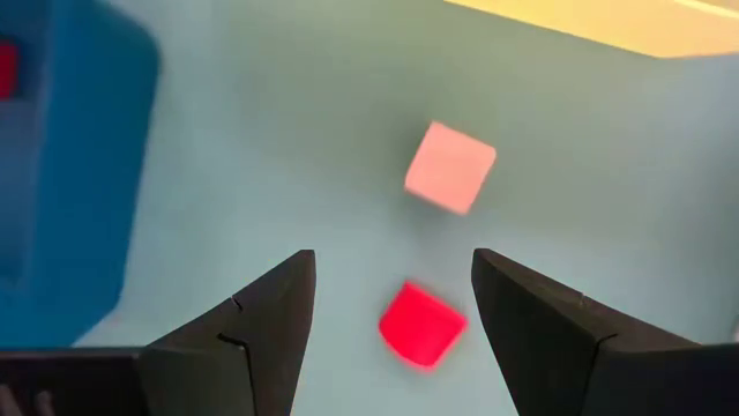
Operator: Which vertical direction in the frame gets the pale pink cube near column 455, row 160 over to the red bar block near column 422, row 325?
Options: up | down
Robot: down
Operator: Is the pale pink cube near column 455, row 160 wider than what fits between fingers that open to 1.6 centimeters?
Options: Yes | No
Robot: Yes
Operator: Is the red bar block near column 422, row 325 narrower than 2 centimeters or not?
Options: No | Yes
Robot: No
